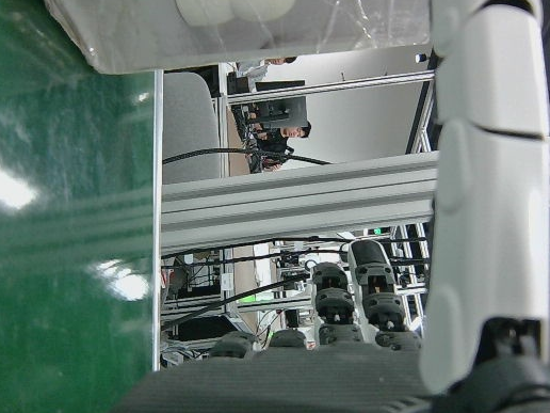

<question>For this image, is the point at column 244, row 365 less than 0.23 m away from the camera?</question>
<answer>Yes.</answer>
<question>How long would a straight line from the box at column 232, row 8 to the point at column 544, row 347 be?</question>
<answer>Approx. 0.180 m.</answer>
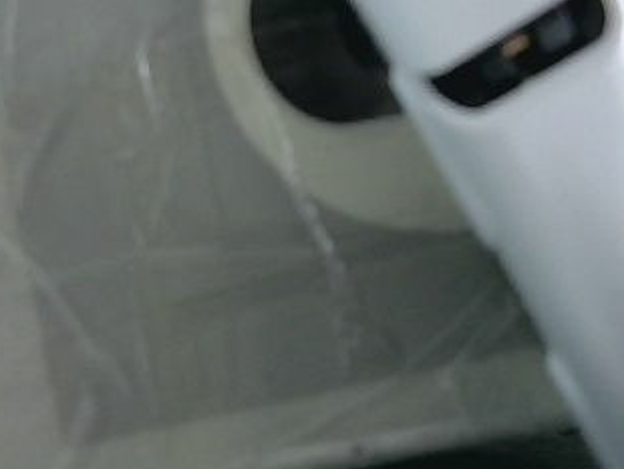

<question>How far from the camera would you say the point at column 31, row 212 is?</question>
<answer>Approx. 0.188 m.</answer>
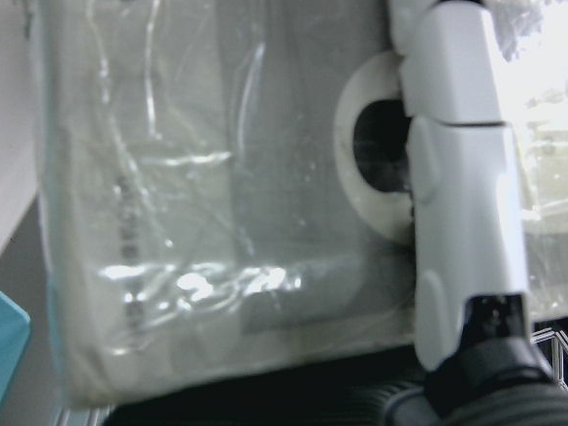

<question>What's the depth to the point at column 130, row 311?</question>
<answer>Approx. 0.114 m.</answer>
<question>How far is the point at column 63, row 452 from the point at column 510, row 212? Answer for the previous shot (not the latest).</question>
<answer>Approx. 0.101 m.</answer>
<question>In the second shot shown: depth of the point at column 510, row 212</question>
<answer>Approx. 0.147 m.</answer>
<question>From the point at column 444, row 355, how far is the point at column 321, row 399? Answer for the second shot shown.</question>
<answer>Approx. 0.026 m.</answer>
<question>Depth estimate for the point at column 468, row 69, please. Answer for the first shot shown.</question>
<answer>Approx. 0.075 m.</answer>
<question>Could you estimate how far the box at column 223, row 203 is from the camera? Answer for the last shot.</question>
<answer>Approx. 0.127 m.</answer>
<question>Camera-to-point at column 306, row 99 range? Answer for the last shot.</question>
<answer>Approx. 0.137 m.</answer>
